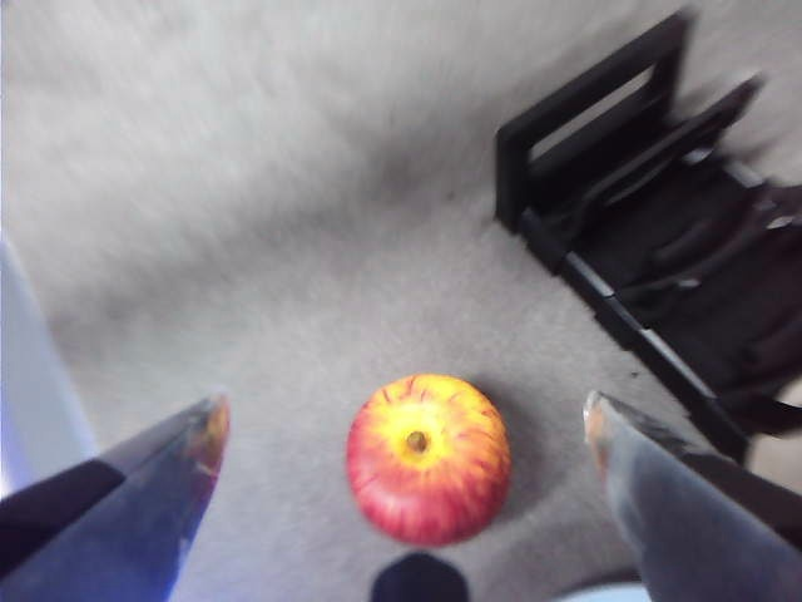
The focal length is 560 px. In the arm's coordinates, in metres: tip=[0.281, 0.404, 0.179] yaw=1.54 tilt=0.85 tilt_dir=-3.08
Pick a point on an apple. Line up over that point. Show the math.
Apple: pixel (426, 455)
Spot straight below the gripper: (431, 476)
Offset right in the image ≈ -0.002 m
Offset up in the image ≈ 0.008 m
Image right, in the arm's axes = (cos(yaw), sin(yaw)) = (cos(1.54), sin(1.54)) = (0.031, 1.000)
Image up, in the arm's axes = (-sin(yaw), cos(yaw)) = (-1.000, 0.031)
Move = offset right × image right + offset up × image up = -0.002 × (0.031, 1.000) + 0.008 × (-1.000, 0.031) = (-0.008, -0.002) m
Goal = tip + move = (0.281, 0.404) + (-0.008, -0.002) = (0.273, 0.402) m
Distance to move = √((-0.008)² + (-0.002)²) = 0.008 m
Lined up to begin with (within 0.02 m)? 0.008 < 0.02, so yes
